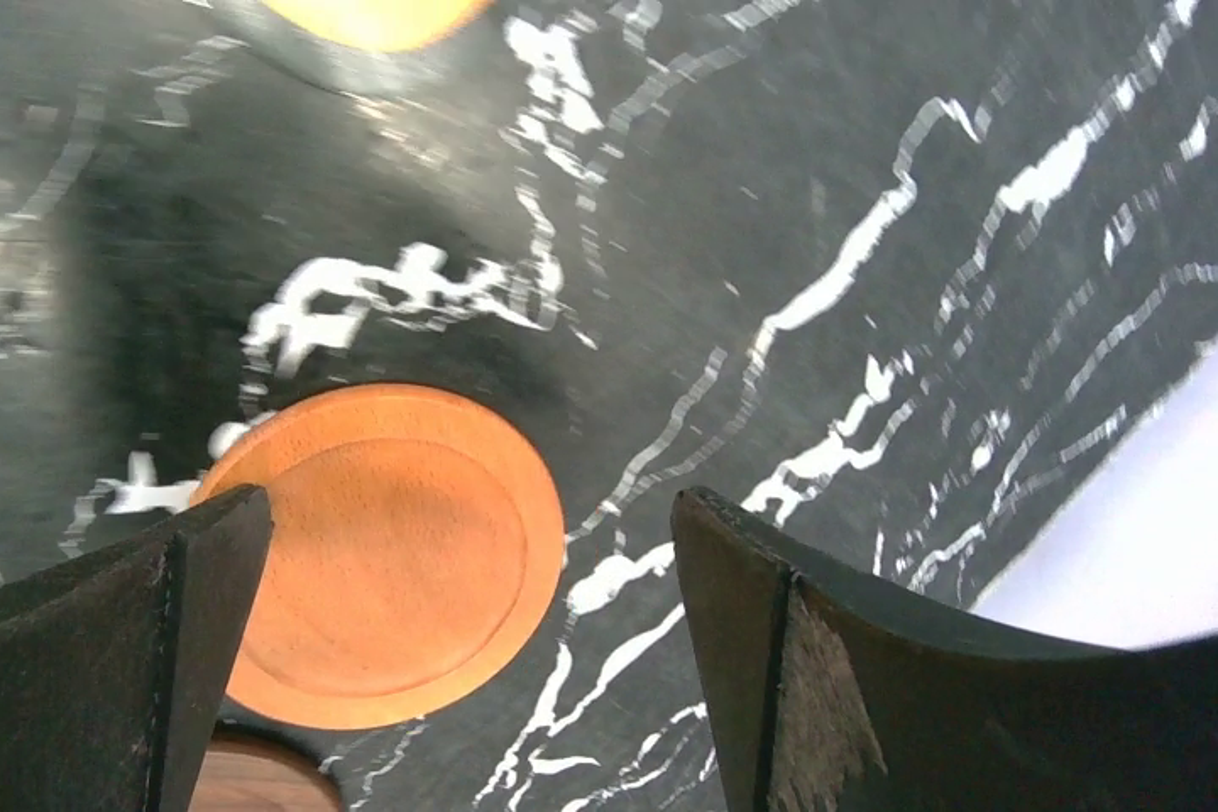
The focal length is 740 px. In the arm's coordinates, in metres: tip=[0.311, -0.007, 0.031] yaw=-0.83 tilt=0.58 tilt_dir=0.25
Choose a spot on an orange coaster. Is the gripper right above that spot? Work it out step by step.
Orange coaster: at (418, 540)
Going straight down, the gripper lands at: (451, 478)
Gap right in the picture ≈ -0.008 m
Gap up in the picture ≈ -0.015 m
Picture right, in the arm's axes = (cos(yaw), sin(yaw)) = (cos(-0.83), sin(-0.83)) = (0.675, -0.738)
Picture up, in the arm's axes = (-sin(yaw), cos(yaw)) = (0.738, 0.675)
Move = gap right · picture right + gap up · picture up = -0.008 · (0.675, -0.738) + (-0.015) · (0.738, 0.675) = (-0.016, -0.004) m
New position = tip + move = (0.311, -0.007) + (-0.016, -0.004) = (0.295, -0.011) m
Length of the move = √((-0.016)² + (-0.004)²) = 0.016 m
Lined up (within 0.02 m)? 0.016 < 0.02, so yes
